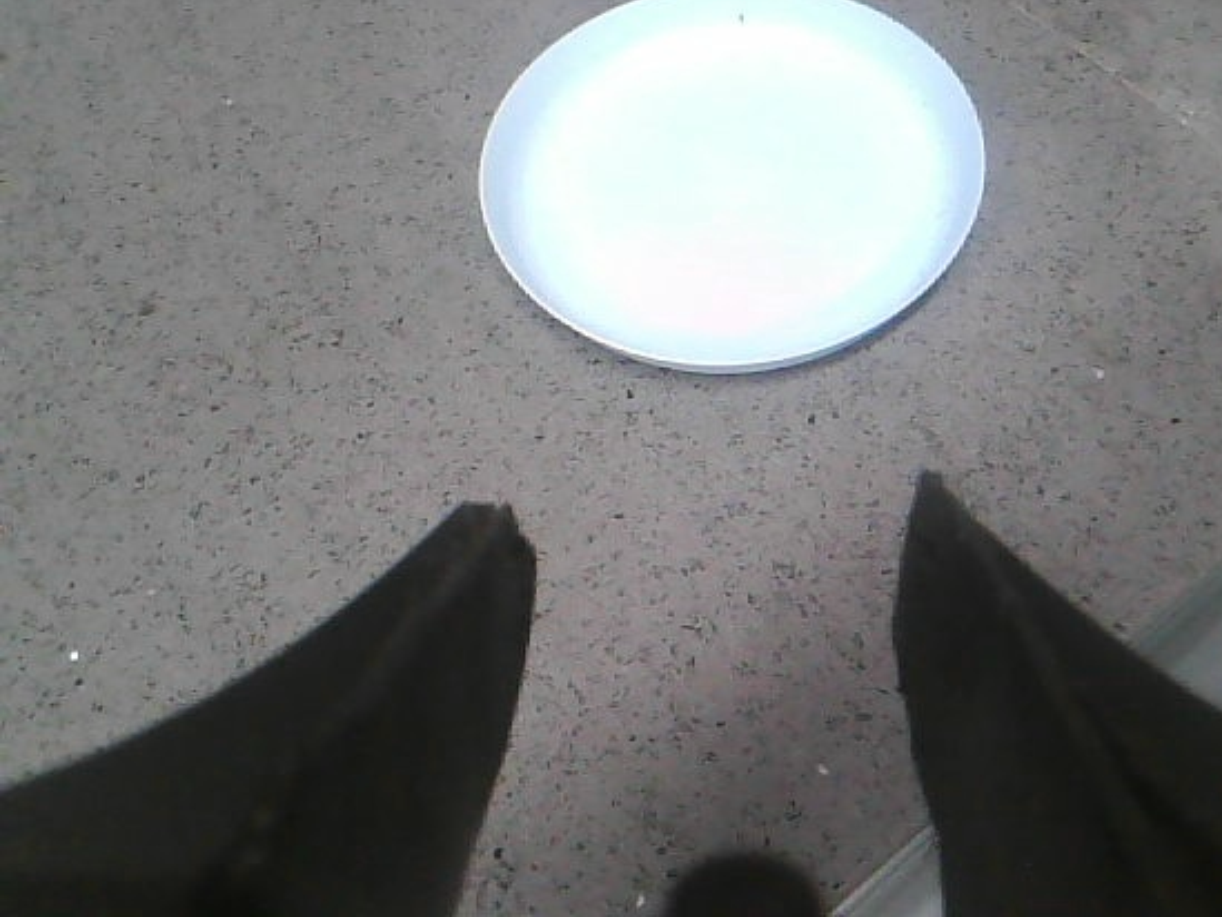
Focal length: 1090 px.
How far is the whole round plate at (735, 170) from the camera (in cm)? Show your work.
True span ≈ 18.0 cm
Opposite edges: (481, 176), (982, 176)
Apparent span = 982 - 481 = 501 px
Distance = focal length · true span / apparent span = 1090 · 18.0 / 501 = 39.2 cm
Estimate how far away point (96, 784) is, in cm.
6.7
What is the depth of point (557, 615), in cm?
32.6
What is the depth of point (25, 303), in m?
0.40
